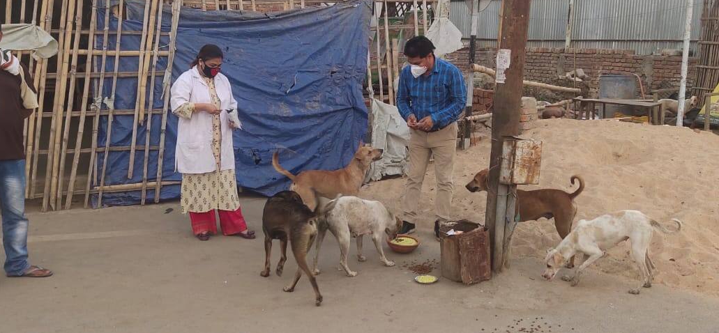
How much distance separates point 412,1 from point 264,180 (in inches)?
112

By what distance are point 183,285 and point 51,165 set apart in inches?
115

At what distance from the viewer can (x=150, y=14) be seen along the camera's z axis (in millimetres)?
6615

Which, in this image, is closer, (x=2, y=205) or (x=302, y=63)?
(x=2, y=205)

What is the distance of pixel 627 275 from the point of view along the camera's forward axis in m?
4.68

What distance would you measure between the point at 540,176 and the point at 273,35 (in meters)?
3.41

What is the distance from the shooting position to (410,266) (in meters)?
4.95

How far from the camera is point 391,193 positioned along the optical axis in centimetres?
727

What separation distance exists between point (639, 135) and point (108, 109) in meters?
6.62

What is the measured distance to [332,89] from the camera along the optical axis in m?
7.43

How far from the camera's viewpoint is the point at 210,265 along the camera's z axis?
16.3 feet

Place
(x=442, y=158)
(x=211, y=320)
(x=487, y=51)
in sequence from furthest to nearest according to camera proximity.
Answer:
(x=487, y=51) → (x=442, y=158) → (x=211, y=320)

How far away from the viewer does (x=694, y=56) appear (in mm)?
13647

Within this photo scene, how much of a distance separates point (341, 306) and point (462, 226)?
1328 millimetres

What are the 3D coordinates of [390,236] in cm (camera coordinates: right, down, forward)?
(26, 59, 522)

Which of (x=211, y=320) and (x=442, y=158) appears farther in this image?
(x=442, y=158)

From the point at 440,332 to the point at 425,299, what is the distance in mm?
547

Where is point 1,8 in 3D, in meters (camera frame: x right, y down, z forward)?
(-6.56, -2.90, 11.42)

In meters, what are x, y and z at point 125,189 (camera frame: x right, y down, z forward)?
(-2.54, 0.25, 6.76)

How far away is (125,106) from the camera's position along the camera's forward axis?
261 inches

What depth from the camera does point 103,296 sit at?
4275 millimetres

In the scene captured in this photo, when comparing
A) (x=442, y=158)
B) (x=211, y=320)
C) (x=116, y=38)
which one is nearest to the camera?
(x=211, y=320)

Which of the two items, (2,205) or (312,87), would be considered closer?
(2,205)
